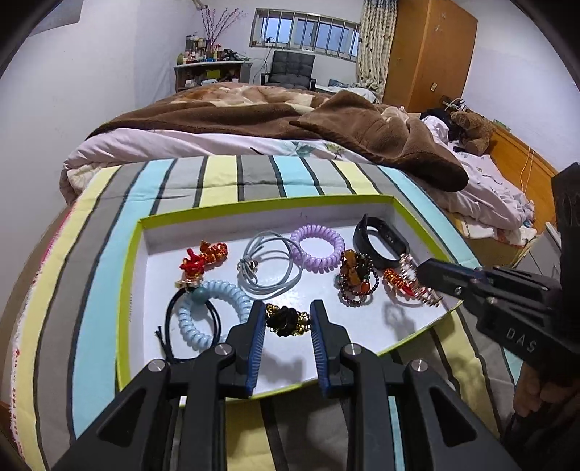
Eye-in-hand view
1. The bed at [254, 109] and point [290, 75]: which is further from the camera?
point [290, 75]
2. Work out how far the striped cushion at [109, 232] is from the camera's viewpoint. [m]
around 0.19 m
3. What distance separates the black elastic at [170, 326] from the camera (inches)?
around 5 in
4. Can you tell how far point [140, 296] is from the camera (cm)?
around 14 cm
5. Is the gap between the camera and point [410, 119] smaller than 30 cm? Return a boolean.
false
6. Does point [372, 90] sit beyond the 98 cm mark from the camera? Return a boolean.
true
